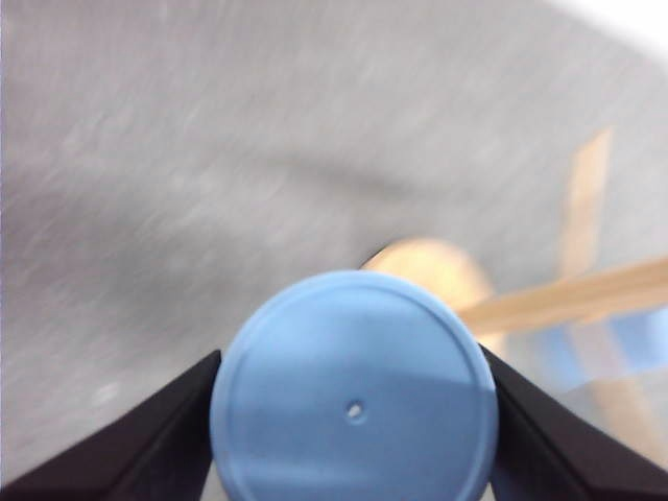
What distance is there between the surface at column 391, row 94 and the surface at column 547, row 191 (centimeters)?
approx. 22.4 cm
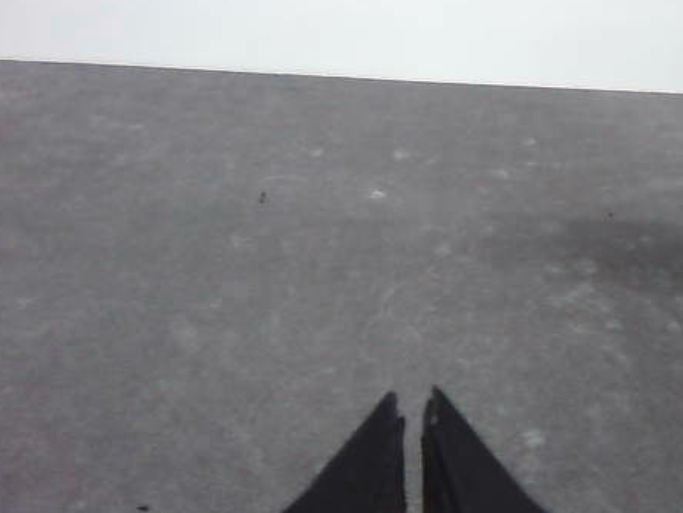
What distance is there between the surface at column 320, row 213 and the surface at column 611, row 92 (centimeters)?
approx. 40.2 cm
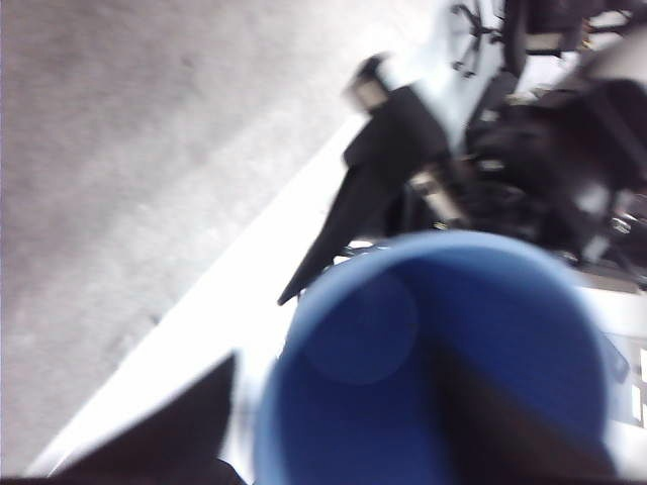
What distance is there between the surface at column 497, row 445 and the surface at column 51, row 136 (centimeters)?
approx. 23.5 cm
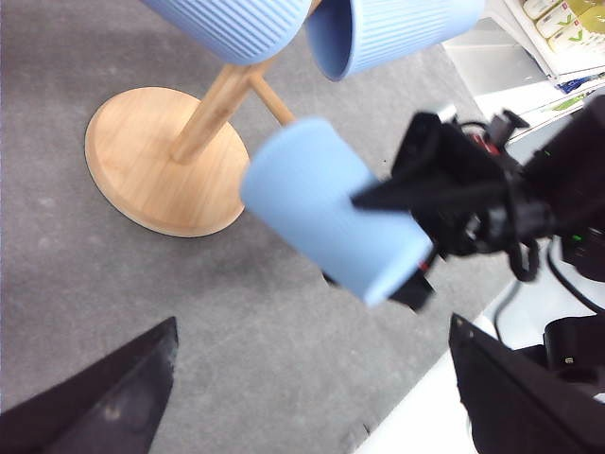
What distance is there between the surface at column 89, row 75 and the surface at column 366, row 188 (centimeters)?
approx. 29.9 cm
